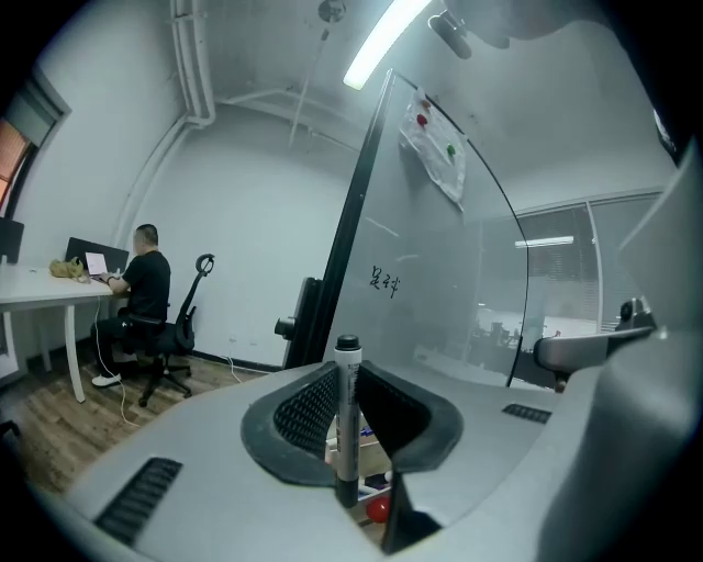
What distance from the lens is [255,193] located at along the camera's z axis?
5.538ft

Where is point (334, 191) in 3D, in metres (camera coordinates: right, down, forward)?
(-0.224, -1.257, 2.136)

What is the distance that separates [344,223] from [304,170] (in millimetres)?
2349

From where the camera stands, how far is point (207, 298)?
149.8 centimetres

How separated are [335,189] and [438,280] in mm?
2309

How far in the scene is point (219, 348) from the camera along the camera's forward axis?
155.9cm

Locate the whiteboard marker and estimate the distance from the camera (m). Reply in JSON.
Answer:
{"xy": [348, 406], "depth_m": 0.097}

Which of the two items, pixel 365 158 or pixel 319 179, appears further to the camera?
pixel 319 179

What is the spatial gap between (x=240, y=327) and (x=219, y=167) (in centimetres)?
194.5

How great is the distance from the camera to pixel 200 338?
1458 mm

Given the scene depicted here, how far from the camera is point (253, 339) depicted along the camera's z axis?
5.713ft

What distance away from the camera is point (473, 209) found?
1.088ft

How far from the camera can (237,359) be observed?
1.65 meters

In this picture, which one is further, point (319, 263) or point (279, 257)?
point (319, 263)

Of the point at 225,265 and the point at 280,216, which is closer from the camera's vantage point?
the point at 225,265

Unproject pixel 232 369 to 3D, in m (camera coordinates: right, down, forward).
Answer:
(-1.376, 1.026, 1.558)

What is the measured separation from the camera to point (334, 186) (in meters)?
2.13

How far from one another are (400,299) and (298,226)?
6.541 ft
